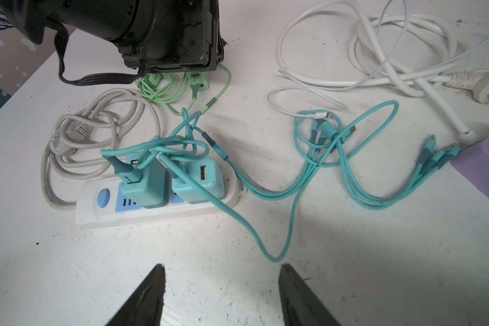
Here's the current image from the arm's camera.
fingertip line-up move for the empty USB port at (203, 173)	1.5 cm left / 0.9 cm up
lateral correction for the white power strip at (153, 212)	Left
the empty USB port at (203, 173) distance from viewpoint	16.2 cm
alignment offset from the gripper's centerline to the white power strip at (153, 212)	7.3 cm left / 4.6 cm down
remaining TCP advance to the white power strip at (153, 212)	9.9 cm
